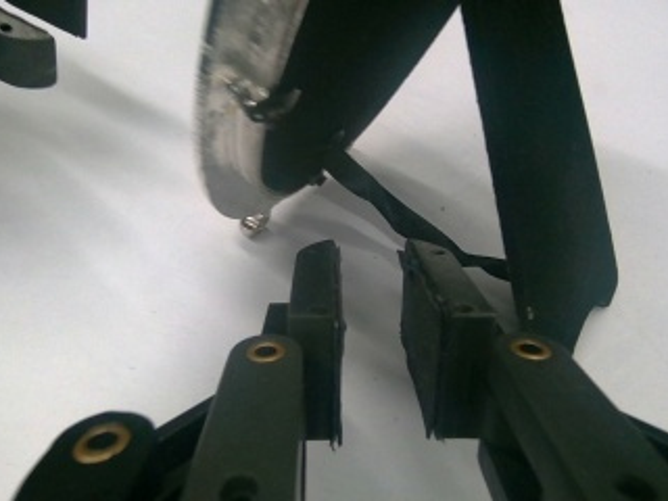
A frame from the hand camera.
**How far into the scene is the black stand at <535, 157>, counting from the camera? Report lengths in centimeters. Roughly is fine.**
11 centimeters.

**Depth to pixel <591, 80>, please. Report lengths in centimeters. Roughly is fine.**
25 centimeters.

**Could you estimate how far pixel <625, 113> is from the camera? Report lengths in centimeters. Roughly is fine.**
23 centimeters.

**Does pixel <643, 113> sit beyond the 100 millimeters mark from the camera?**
Yes.

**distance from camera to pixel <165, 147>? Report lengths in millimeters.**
216 millimeters.

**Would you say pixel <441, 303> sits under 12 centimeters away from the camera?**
Yes.

